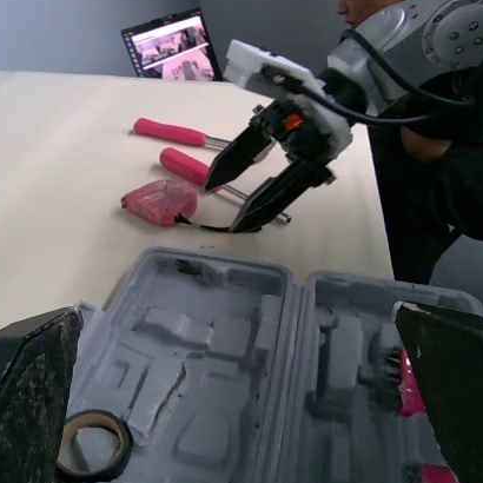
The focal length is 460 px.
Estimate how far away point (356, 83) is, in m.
0.31
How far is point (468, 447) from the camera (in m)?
0.08
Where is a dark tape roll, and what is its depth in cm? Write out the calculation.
Location: (92, 418)
Edge pixels: (94, 410), (94, 482)
Apparent span = 482 - 410 = 72 px
Actual span ~ 3.6 cm
Depth = focal length * actual span / apparent span = 460 * 3.6 / 72 = 23.0 cm
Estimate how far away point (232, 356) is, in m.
0.28
